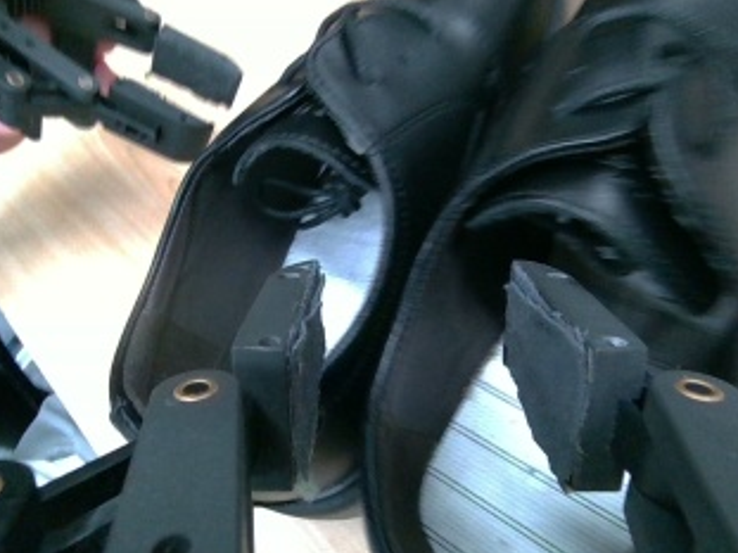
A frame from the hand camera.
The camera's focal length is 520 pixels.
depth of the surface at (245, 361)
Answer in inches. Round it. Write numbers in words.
Three inches

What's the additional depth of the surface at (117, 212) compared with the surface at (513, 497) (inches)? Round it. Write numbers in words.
Five inches

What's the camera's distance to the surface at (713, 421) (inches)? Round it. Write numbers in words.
Two inches

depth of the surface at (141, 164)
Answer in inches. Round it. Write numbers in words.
Twelve inches

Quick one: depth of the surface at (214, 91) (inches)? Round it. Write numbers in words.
Ten inches

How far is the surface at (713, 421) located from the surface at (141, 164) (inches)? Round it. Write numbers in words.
Thirteen inches

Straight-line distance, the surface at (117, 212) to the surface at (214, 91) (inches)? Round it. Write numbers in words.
Four inches

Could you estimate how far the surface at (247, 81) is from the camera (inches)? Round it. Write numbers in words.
Twelve inches

